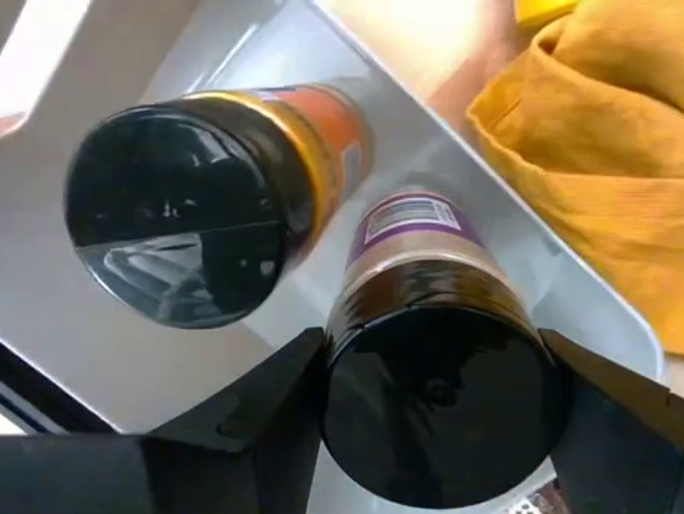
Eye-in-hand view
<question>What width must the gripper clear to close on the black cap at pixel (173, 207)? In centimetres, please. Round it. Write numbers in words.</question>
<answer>four centimetres</answer>
